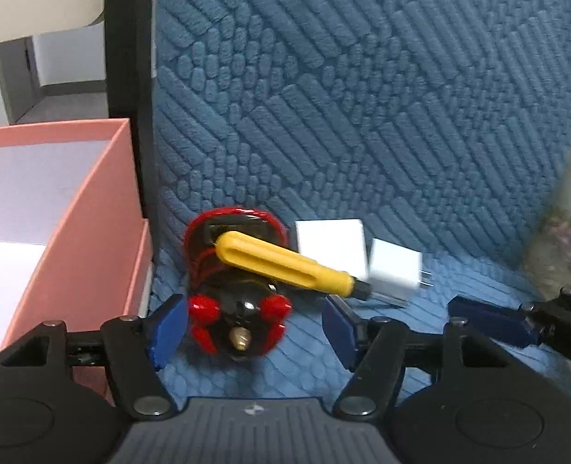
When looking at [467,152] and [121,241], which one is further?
[467,152]

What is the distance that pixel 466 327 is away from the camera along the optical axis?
0.096 metres

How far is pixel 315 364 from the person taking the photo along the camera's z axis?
235 mm

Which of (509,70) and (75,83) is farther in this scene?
(75,83)

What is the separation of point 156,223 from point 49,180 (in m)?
0.095

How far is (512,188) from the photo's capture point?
28.0 centimetres

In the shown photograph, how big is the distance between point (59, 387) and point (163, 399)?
23mm

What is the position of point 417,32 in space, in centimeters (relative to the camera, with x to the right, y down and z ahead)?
(9.3, -13.3, 19.9)

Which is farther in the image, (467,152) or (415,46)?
(467,152)

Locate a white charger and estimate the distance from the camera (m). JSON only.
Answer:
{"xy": [393, 275], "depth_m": 0.275}

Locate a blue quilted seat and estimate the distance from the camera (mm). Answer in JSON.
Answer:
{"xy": [470, 275], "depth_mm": 318}

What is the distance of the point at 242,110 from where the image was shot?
224mm

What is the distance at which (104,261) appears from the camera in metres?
0.174

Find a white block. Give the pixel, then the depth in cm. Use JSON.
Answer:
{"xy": [331, 241], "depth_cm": 27.6}

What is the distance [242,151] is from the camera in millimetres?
240

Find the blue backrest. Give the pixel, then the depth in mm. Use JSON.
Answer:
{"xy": [372, 92], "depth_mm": 227}

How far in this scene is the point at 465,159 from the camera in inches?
10.29

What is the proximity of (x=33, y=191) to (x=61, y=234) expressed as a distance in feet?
0.501

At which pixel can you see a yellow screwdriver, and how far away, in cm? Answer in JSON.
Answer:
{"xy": [284, 266], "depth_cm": 22.2}

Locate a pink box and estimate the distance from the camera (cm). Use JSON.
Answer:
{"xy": [70, 227], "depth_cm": 13.1}

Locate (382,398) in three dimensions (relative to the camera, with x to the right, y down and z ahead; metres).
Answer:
(0.021, 0.034, 0.066)

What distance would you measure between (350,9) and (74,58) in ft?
5.525

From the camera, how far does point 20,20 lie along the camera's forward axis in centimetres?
17.4
